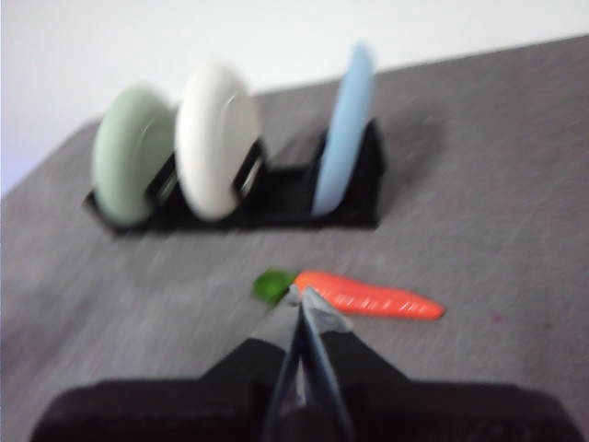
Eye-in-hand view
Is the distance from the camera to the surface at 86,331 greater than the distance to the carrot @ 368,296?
Yep
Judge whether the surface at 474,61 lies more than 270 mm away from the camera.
Yep
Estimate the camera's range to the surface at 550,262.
382 mm
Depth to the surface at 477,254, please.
412 mm
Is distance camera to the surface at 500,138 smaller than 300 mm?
Nope
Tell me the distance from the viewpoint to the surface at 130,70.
894 mm
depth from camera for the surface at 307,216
498 mm
